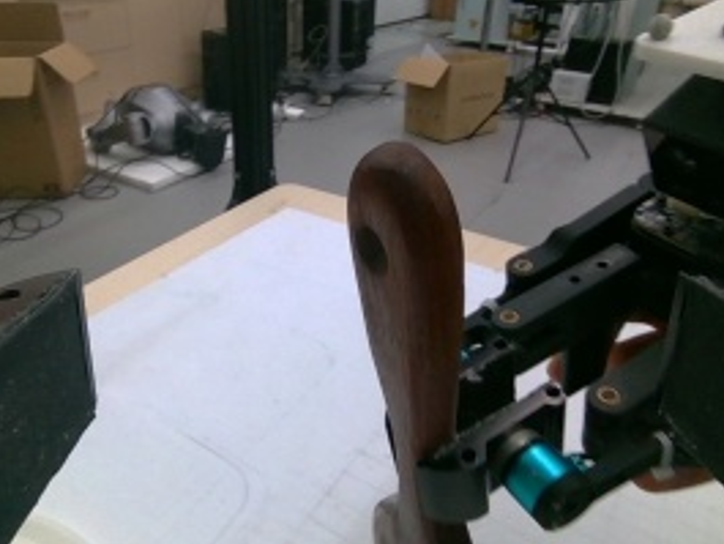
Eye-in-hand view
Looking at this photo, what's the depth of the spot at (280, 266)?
57.6 centimetres
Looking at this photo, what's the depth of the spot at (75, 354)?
8.3 centimetres
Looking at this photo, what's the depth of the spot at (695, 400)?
9.2 centimetres
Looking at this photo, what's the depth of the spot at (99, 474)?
35.0 centimetres
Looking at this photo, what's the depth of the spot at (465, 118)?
291.2 centimetres
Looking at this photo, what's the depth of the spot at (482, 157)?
276.2 centimetres
